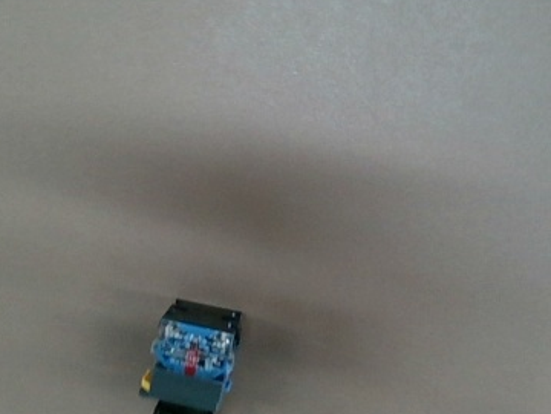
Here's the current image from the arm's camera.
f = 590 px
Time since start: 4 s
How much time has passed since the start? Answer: 4 s
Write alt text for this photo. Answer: A small blue and black device with a red mark and a bit of yellow sits near the bottom of a plain, shadowed grey-brown surface.
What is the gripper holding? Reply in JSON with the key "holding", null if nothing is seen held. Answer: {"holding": null}
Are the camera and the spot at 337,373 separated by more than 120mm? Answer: yep
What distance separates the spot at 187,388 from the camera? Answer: 253mm
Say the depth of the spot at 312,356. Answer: 278mm
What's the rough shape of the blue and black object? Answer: Boxy, roughly rectangular
